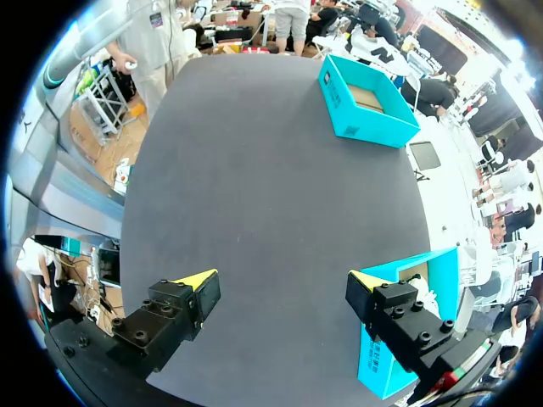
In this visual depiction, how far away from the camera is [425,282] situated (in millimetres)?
353

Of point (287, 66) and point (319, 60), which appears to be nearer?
point (287, 66)

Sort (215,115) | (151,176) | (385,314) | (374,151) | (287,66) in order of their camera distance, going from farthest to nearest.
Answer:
1. (287,66)
2. (374,151)
3. (215,115)
4. (151,176)
5. (385,314)

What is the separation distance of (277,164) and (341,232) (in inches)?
9.61

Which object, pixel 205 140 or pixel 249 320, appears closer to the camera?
pixel 249 320

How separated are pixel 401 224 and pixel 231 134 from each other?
58.8 centimetres

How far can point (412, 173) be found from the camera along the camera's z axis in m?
0.55

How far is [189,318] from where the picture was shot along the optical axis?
0.214 feet

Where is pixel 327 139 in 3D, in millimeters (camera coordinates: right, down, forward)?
(135, -217, 518)

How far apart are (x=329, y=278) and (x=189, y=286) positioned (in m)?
0.38

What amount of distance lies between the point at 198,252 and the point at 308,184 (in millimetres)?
321

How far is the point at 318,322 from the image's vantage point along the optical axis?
360mm

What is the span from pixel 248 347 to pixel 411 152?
165.1 centimetres

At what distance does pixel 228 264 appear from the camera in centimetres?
37.2

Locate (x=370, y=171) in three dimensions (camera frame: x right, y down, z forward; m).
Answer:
(0.272, -0.117, 0.508)

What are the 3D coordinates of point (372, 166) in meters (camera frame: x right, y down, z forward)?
(0.288, -0.137, 0.517)

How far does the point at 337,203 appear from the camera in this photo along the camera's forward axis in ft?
1.50

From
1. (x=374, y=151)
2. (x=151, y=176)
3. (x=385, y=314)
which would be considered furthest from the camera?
(x=374, y=151)

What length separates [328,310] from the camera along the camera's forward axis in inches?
14.67

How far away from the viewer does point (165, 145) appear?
0.43 metres

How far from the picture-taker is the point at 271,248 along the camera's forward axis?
0.40 meters

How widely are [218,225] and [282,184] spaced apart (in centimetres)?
18.6

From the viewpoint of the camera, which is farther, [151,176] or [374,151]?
[374,151]
